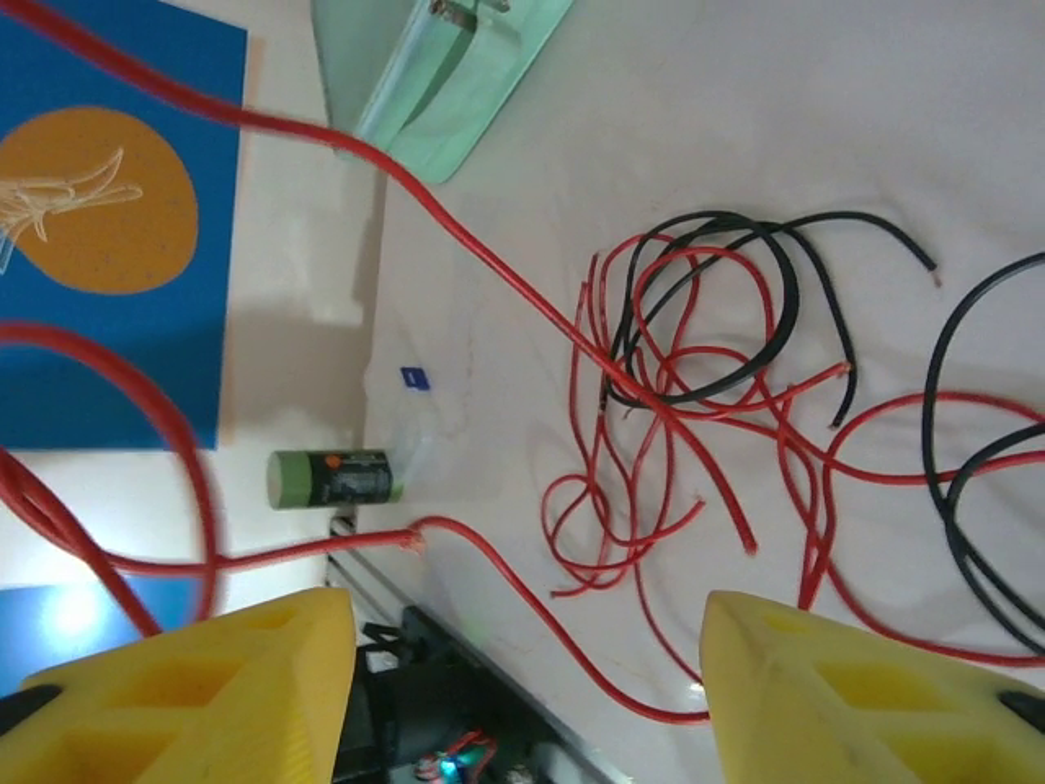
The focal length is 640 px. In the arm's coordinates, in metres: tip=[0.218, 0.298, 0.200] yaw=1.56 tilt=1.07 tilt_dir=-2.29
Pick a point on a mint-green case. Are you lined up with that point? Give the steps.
Mint-green case: at (418, 72)
Where the gripper would land if lowered vertically: (1006, 548)
Gap right in the picture ≈ -0.268 m
Gap up in the picture ≈ 0.281 m
Picture right, in the arm's axes = (cos(yaw), sin(yaw)) = (cos(1.56), sin(1.56)) = (0.011, 1.000)
Picture up, in the arm's axes = (-sin(yaw), cos(yaw)) = (-1.000, 0.011)
Move = gap right × picture right + gap up × picture up = -0.268 × (0.011, 1.000) + 0.281 × (-1.000, 0.011) = (-0.284, -0.265) m
Goal = tip + move = (0.218, 0.298) + (-0.284, -0.265) = (-0.066, 0.033) m
Distance to move = √((-0.284)² + (-0.265)²) = 0.388 m
Lined up (within 0.02 m)? 0.388 ≥ 0.02, so no
